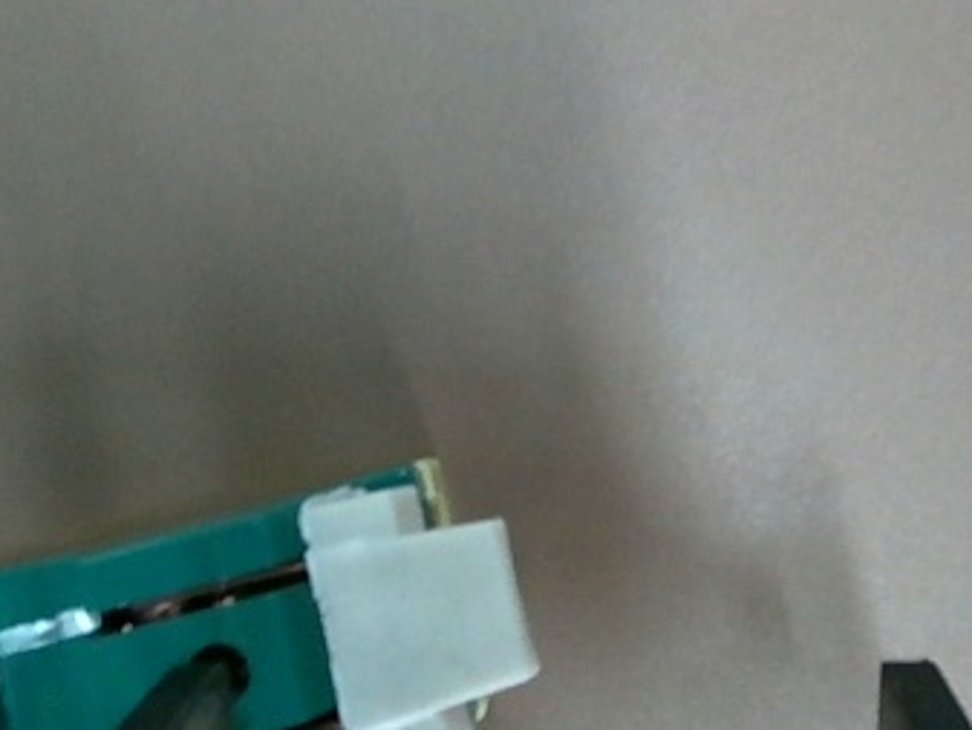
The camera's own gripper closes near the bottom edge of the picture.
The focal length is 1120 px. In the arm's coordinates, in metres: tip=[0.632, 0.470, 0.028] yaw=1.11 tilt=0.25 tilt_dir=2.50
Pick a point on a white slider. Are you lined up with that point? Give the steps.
White slider: pixel (416, 636)
Spot straight below the gripper: (554, 659)
Error right in the image ≈ -0.017 m
Error up in the image ≈ 0.013 m
Image right, in the arm's axes = (cos(yaw), sin(yaw)) = (cos(1.11), sin(1.11)) = (0.445, 0.896)
Image up, in the arm's axes = (-sin(yaw), cos(yaw)) = (-0.896, 0.445)
Move = error right · image right + error up · image up = -0.017 · (0.445, 0.896) + 0.013 · (-0.896, 0.445) = (-0.019, -0.009) m
New position = tip + move = (0.632, 0.470) + (-0.019, -0.009) = (0.613, 0.461) m
Length of the move = √((-0.019)² + (-0.009)²) = 0.021 m
Lined up (within 0.02 m)? 0.021 ≥ 0.02, so no
